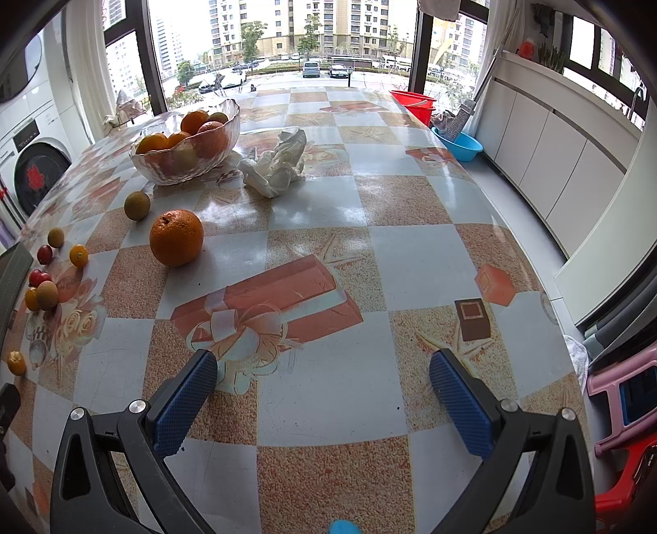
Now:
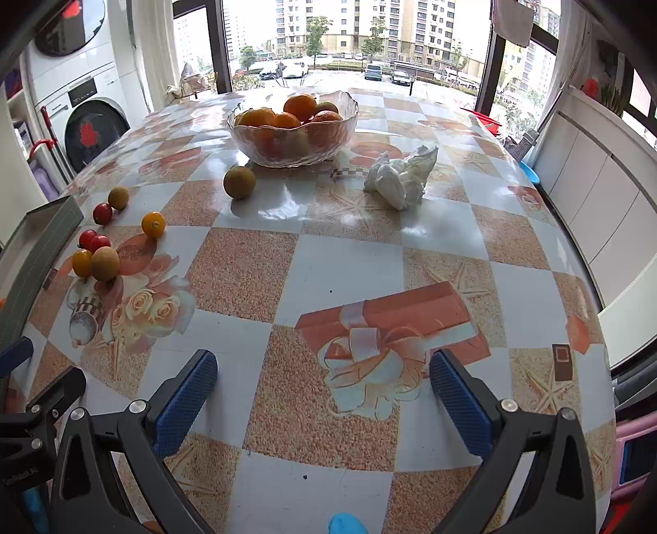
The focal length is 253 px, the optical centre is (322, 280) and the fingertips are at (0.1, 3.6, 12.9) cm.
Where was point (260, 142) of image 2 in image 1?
[152, 166]
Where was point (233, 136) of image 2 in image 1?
[134, 164]
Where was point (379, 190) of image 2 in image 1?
[250, 183]
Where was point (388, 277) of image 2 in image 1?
[251, 261]
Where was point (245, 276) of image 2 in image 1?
[139, 284]
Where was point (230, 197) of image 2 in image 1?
[132, 220]
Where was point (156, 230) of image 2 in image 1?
[81, 260]
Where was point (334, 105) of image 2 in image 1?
[223, 114]
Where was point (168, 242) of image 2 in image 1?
[90, 268]
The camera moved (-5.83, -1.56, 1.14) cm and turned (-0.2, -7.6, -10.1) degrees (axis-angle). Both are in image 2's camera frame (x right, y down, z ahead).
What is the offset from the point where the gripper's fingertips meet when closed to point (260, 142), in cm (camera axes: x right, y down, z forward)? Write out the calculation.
In image 1: (152, 166)
Lens distortion: too large to triangulate
Depth: about 17.3 cm
Right of the camera: about -4.8 cm
Down from the camera: about -10.8 cm
Offset = (right, down, depth) - fingertips = (-4.8, -10.8, 17.3) - (0.1, 3.6, 12.9) = (-4.9, -14.4, 4.4) cm
Between the fingers? no
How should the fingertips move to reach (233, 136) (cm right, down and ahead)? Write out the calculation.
In image 1: (134, 164)
Lens distortion: too large to triangulate
Depth: about 18.6 cm
Right of the camera: about -7.8 cm
Down from the camera: about -12.7 cm
Offset = (right, down, depth) - fingertips = (-7.8, -12.7, 18.6) - (0.1, 3.6, 12.9) = (-7.9, -16.3, 5.7) cm
Between the fingers? no
